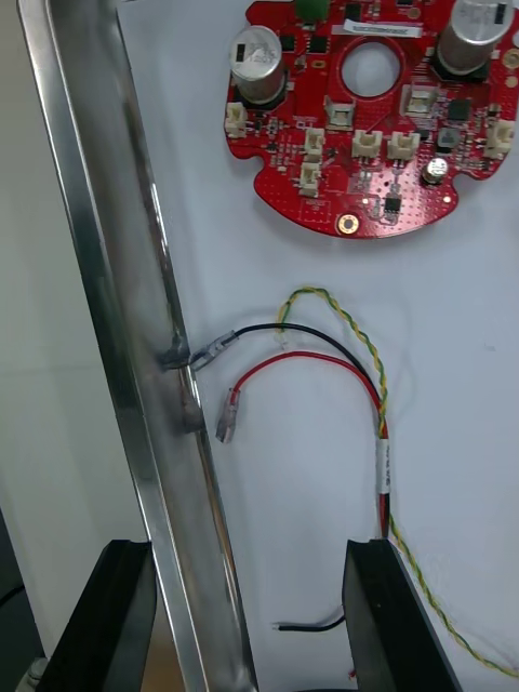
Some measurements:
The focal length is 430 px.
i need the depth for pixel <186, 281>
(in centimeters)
approx. 16.7 cm
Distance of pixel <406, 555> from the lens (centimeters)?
approx. 17.8 cm
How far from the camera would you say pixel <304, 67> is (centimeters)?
approx. 13.7 cm
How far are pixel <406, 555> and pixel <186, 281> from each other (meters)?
approx. 0.145 m
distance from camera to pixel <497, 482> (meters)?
approx. 0.164 m
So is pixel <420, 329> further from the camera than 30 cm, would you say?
no
